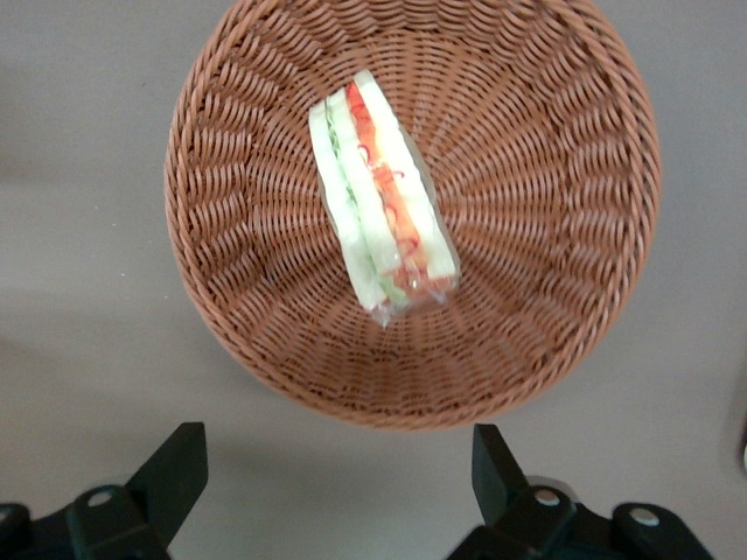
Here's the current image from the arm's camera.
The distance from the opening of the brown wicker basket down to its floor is 0.044 meters.
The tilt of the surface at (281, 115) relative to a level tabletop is 12 degrees.
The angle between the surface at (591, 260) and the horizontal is 62 degrees.
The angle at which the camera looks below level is 76 degrees.
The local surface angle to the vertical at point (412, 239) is 54 degrees.
